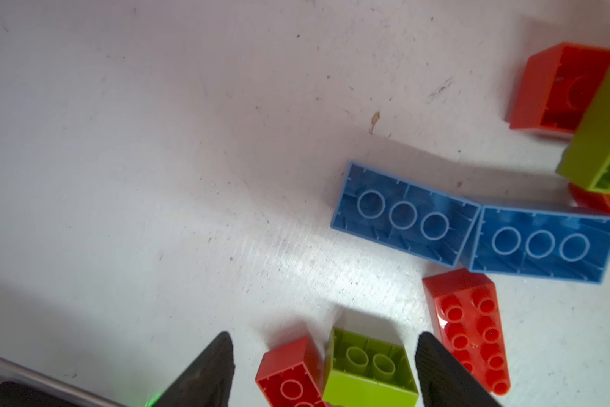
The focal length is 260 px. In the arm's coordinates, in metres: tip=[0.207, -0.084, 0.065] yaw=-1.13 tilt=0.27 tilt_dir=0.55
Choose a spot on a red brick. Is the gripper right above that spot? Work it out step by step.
Red brick: pixel (301, 390)
Going straight down, the gripper lands at: (326, 273)
Gap right in the image ≈ -0.014 m
Gap up in the image ≈ -0.058 m
Image right, in the arm's axes = (cos(yaw), sin(yaw)) = (cos(-1.13), sin(-1.13)) = (0.427, -0.904)
Image up, in the arm's axes = (-sin(yaw), cos(yaw)) = (0.904, 0.427)
Move = gap right · image right + gap up · image up = -0.014 · (0.427, -0.904) + (-0.058) · (0.904, 0.427) = (-0.058, -0.012) m
New position = tip + move = (0.207, -0.084) + (-0.058, -0.012) = (0.149, -0.096) m
Distance to move = √((-0.058)² + (-0.012)²) = 0.059 m
Lined up (within 0.02 m)? 0.059 ≥ 0.02, so no
